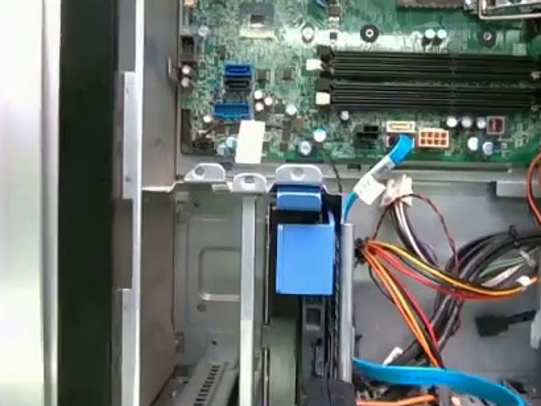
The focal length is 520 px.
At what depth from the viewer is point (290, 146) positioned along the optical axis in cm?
33.2

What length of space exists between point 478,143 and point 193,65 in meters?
0.18

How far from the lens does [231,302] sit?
351 mm

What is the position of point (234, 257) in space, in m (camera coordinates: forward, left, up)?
(0.351, 0.024, -0.037)

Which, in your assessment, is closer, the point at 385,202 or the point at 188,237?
the point at 385,202

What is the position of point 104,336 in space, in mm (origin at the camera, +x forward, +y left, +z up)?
(182, 57, -46)

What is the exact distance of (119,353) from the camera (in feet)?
0.61

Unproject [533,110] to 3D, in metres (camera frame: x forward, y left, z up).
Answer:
(0.318, -0.165, 0.058)

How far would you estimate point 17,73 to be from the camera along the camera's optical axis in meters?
0.36

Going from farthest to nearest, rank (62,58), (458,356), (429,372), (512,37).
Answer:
1. (458,356)
2. (512,37)
3. (429,372)
4. (62,58)

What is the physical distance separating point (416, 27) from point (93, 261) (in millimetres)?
248

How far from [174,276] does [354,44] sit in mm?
191

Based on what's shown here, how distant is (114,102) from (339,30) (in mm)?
192

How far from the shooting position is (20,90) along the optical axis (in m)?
0.36

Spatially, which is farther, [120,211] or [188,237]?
[188,237]

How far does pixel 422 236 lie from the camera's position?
338 mm

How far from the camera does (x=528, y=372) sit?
34.2 cm

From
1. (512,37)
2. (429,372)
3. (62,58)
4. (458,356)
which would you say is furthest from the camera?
(458,356)

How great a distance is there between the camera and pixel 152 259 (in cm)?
29.5

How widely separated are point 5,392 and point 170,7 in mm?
280

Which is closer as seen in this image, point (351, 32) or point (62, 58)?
point (62, 58)

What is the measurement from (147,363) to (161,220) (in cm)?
8.3

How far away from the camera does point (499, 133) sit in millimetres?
318
